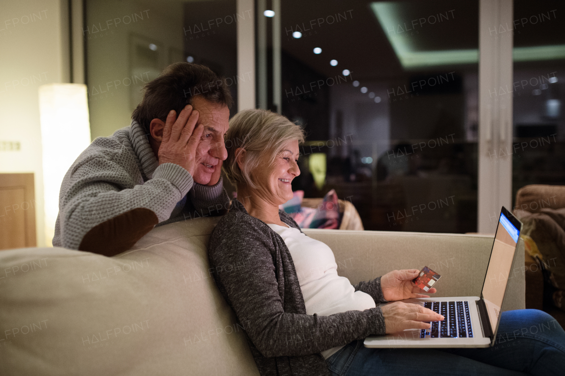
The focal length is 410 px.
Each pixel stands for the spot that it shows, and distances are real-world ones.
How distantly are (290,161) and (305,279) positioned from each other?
39 centimetres

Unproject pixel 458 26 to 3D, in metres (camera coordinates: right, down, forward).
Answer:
(1.30, -1.19, 3.03)

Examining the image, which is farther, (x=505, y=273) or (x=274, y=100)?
(x=274, y=100)

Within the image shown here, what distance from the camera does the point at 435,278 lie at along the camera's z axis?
3.98 ft

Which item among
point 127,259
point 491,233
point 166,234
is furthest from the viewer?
point 491,233

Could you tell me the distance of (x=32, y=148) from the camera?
3266mm

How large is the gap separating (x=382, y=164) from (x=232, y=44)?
158cm

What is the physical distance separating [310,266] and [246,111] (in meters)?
0.55

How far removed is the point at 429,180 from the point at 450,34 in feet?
3.62

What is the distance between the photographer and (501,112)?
2.95m

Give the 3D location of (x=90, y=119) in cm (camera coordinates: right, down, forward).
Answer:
(-174, -62, 372)

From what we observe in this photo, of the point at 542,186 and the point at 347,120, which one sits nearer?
the point at 542,186

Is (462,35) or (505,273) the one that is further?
(462,35)

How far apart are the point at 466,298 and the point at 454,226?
203 centimetres

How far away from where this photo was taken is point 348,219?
8.30ft

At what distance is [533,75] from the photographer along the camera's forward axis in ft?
9.74

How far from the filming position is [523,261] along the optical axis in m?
1.44

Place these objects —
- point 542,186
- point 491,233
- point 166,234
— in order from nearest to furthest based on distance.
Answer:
point 166,234 → point 542,186 → point 491,233

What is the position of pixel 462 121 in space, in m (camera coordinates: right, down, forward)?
(1.35, -0.50, 3.08)

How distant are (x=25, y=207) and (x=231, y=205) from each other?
246cm

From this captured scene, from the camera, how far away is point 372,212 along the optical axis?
338 centimetres

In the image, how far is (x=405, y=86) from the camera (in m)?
3.19

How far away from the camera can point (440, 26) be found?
3.07 metres
